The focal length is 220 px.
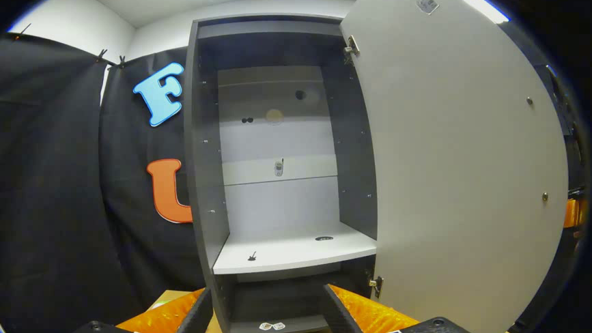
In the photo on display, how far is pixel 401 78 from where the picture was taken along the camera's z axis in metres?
0.291

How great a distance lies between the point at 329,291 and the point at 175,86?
100.9cm

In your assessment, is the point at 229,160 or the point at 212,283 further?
the point at 229,160

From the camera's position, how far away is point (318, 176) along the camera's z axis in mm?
638

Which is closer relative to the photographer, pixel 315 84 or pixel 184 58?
pixel 315 84

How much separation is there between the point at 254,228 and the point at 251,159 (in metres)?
0.229

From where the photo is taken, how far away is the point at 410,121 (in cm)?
29.5

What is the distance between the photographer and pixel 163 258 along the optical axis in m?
0.688

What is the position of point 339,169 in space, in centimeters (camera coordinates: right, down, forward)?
(12.7, 0.8, 62.6)

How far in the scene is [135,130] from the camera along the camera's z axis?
74.3 cm

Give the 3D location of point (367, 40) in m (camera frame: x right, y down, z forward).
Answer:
(0.148, -0.290, 0.353)

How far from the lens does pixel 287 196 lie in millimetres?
622

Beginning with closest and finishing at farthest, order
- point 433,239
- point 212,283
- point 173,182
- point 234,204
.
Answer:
point 433,239, point 212,283, point 234,204, point 173,182

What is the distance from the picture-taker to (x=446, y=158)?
0.230 meters

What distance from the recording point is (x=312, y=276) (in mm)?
588

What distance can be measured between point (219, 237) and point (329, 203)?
13.51 inches

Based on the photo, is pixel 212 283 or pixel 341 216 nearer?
pixel 212 283

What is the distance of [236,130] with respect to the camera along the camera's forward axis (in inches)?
24.48

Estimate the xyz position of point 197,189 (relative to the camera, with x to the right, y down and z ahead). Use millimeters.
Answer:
(-159, 39, 327)

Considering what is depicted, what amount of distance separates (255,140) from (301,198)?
23.5cm

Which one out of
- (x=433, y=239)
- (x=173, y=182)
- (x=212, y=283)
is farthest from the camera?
(x=173, y=182)

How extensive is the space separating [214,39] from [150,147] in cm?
59.7

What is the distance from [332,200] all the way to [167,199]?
603 mm
